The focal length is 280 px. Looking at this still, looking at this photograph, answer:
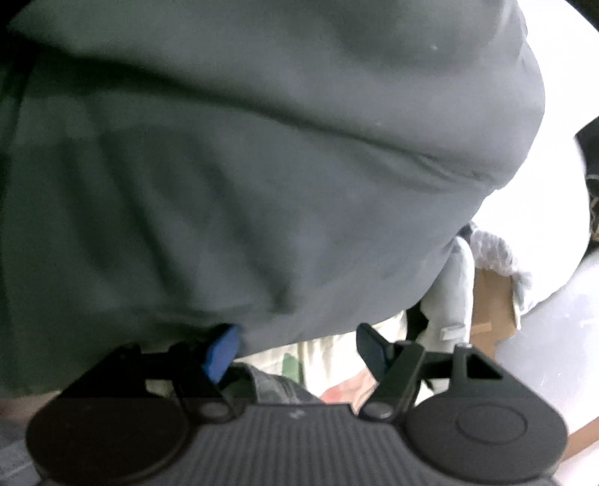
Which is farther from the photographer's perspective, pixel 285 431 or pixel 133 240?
pixel 133 240

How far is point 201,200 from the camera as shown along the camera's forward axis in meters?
0.086

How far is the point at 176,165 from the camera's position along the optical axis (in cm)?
7.4

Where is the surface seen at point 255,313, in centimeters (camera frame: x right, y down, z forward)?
(-2.0, 2.6, 13.1)

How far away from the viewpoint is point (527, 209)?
0.423 metres

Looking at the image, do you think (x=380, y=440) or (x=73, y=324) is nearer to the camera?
(x=380, y=440)

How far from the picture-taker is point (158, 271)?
94 mm

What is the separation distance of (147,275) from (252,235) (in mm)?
43

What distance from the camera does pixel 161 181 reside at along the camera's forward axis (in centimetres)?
7.5

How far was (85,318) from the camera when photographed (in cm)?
8.5

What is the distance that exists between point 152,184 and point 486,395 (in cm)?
11.4

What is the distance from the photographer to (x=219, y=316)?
0.122 metres

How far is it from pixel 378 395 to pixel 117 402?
6.8 cm

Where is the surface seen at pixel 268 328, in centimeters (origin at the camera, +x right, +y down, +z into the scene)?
(-1.5, 3.7, 14.4)

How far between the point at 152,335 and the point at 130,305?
0.075 ft

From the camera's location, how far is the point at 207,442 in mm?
46

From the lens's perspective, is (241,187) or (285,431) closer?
(285,431)

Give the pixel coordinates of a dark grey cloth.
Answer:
(243, 168)
